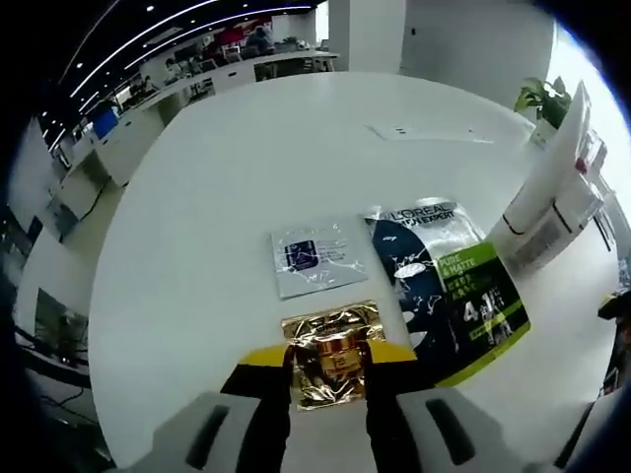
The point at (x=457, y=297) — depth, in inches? 5.1 inches from the camera.
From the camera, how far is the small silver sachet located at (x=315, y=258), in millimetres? About 157 millimetres from the camera.
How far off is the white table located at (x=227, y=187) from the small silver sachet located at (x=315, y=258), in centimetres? Straight line: 13.6 centimetres.
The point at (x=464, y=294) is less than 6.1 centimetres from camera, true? Nope
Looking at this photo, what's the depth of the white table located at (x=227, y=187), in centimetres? It's about 20.7 centimetres away.
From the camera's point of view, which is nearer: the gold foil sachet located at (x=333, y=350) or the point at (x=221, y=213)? The gold foil sachet located at (x=333, y=350) is the nearer one.
